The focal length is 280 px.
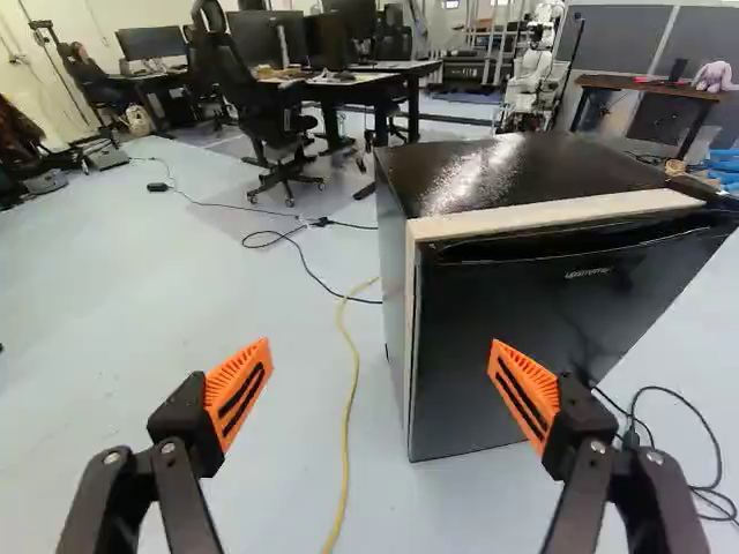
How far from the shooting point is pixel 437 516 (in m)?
0.74

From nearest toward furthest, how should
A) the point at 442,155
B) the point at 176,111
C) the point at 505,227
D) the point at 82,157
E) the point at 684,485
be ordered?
the point at 684,485
the point at 505,227
the point at 442,155
the point at 82,157
the point at 176,111

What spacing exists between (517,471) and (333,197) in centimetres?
213.0

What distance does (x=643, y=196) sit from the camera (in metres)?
0.40

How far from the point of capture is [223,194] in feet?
8.11

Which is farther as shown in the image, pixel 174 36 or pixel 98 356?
pixel 174 36

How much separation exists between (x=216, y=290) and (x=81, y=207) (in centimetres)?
227.7

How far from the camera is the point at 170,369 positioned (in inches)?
44.44

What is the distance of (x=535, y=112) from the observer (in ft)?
8.21

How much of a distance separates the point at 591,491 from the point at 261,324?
1356 millimetres

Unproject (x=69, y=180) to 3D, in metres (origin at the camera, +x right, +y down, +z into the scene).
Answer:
(-3.655, -1.267, 3.123)

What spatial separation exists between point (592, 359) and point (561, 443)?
584 mm

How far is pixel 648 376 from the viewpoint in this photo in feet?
3.36

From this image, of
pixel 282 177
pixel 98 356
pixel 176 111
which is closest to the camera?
pixel 98 356

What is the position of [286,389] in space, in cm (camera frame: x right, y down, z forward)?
(-35.3, 38.3, 103.8)

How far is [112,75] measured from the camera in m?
3.85

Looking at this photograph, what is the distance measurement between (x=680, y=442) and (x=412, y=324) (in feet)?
3.58

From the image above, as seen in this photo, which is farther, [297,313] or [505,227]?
[297,313]

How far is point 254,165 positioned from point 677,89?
376.7cm

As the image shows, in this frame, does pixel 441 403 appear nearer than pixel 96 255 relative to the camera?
Yes

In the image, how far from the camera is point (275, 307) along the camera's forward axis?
1370 mm

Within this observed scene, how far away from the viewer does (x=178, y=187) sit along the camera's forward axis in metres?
2.65

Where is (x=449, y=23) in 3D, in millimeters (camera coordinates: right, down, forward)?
(1241, -4757, 4856)
